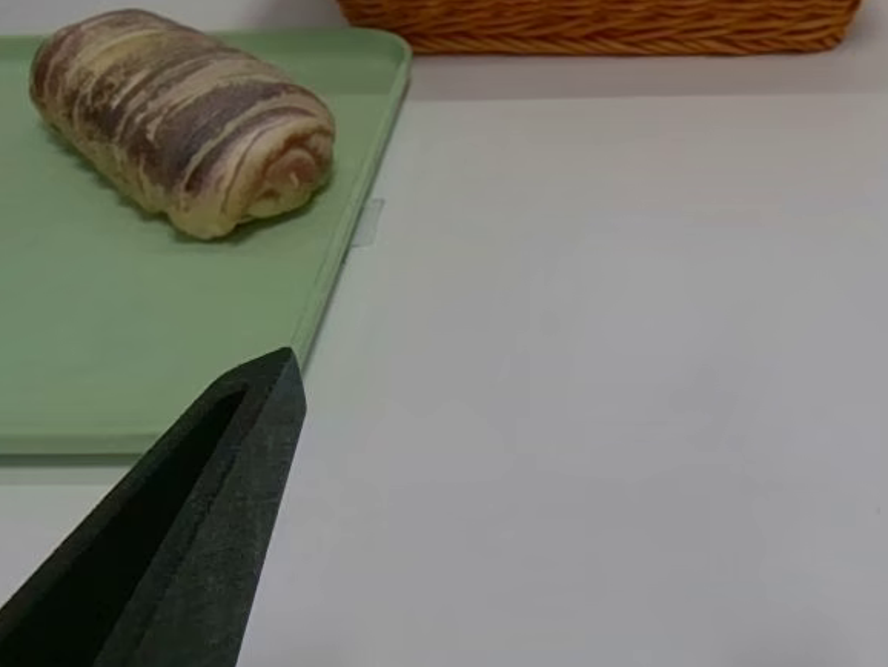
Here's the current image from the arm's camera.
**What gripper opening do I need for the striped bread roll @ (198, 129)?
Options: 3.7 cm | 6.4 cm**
6.4 cm

